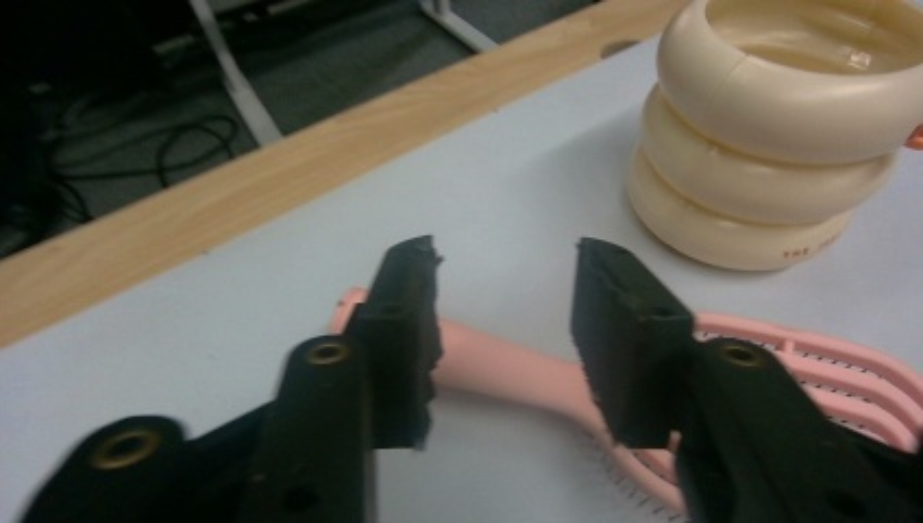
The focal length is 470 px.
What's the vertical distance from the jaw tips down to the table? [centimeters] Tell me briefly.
I'd estimate 9.6cm.
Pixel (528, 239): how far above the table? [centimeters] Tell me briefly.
It's 0.0cm up.
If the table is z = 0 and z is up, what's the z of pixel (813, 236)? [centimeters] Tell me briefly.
Its height is 2.8cm.
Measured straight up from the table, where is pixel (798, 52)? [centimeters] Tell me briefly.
It's 7.5cm up.
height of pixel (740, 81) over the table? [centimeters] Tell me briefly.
Its height is 9.3cm.
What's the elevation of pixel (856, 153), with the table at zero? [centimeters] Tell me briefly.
Its height is 7.6cm.
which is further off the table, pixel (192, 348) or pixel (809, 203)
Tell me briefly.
It's pixel (809, 203).
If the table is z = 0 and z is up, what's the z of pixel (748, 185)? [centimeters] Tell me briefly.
Its height is 5.5cm.
